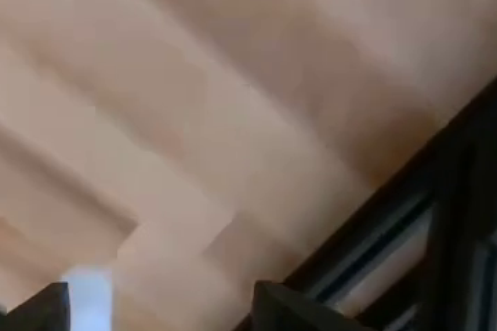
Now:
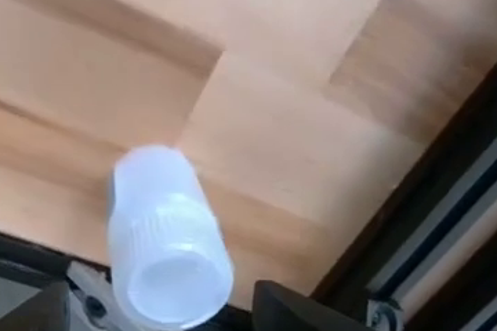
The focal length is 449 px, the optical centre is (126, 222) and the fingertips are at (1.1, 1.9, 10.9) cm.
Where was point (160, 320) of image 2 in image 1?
out of view
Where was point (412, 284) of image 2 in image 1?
out of view
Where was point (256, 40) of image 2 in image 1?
[160, 223]
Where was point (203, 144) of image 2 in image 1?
[123, 272]
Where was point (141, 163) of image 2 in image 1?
[79, 278]
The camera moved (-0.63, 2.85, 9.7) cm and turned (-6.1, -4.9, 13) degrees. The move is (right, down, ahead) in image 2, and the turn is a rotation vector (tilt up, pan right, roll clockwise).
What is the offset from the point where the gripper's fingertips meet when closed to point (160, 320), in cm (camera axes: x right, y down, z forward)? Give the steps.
Same point in image 1: out of view, so can't triangulate
Depth by eye ≈ 12.4 cm
Right of the camera = (x - centre x) * depth / focal length = (160 - 126) * 12.4 / 449 = 0.9 cm
Down from the camera = (y - centre y) * depth / focal length = (320 - 222) * 12.4 / 449 = 2.7 cm
From the fingertips = (right, down, depth) - fingertips = (0.9, 2.7, 12.4) - (1.1, 1.9, 10.9) = (-0.2, 0.8, 1.5) cm
Would the fingertips close on that exact spot? maybe
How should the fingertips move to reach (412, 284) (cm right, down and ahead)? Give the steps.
Same point in image 1: out of view, so can't triangulate
Depth by eye ≈ 18.5 cm
Right of the camera = (x - centre x) * depth / focal length = (412 - 126) * 18.5 / 449 = 11.8 cm
Down from the camera = (y - centre y) * depth / focal length = (284 - 222) * 18.5 / 449 = 2.6 cm
From the fingertips = (right, down, depth) - fingertips = (11.8, 2.6, 18.5) - (1.1, 1.9, 10.9) = (10.7, 0.7, 7.6) cm
Would the fingertips close on that exact spot? no
